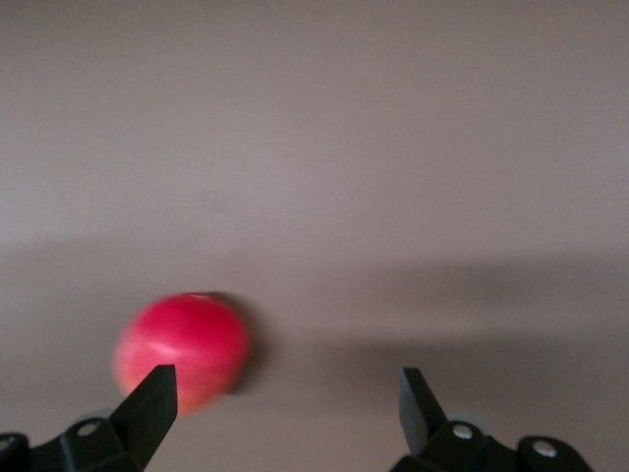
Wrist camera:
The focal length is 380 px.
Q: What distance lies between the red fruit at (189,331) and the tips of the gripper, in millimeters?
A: 94
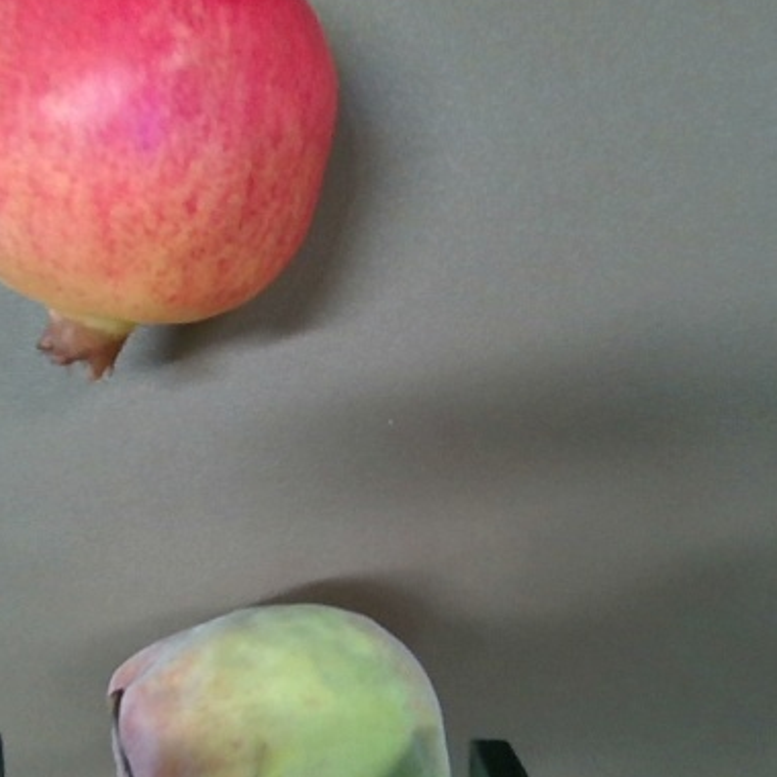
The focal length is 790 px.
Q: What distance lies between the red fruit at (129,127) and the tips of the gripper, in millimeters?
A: 121
